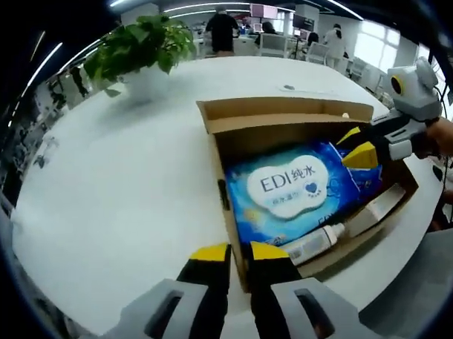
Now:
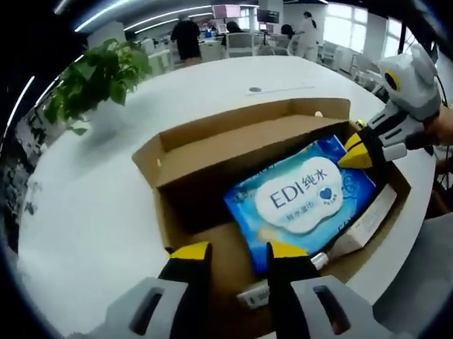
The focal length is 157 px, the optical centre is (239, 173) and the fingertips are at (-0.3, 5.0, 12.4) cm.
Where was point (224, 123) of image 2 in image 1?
[263, 106]
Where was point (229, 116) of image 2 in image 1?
[268, 102]
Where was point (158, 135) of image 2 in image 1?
[205, 103]
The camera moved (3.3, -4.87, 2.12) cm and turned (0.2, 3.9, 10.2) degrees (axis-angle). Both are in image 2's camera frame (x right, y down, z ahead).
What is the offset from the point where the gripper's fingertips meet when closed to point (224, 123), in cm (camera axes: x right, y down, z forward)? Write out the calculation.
In image 1: (263, 106)
Lens distortion: too large to triangulate
Depth ≈ 29.1 cm
Right of the camera ≈ -2.9 cm
Down from the camera ≈ -9.7 cm
From the fingertips = (right, down, depth) - fingertips = (-2.9, -9.7, 29.1) - (-0.3, 5.0, 12.4) = (-2.6, -14.7, 16.7) cm
Is that point where the fingertips would close? no
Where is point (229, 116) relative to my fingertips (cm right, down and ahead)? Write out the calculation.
In image 1: (268, 102)
Lens distortion: too large to triangulate
Depth ≈ 29.0 cm
Right of the camera ≈ -2.1 cm
Down from the camera ≈ -11.1 cm
From the fingertips = (right, down, depth) - fingertips = (-2.1, -11.1, 29.0) - (-0.3, 5.0, 12.4) = (-1.8, -16.1, 16.6) cm
Is that point where the fingertips would close? no
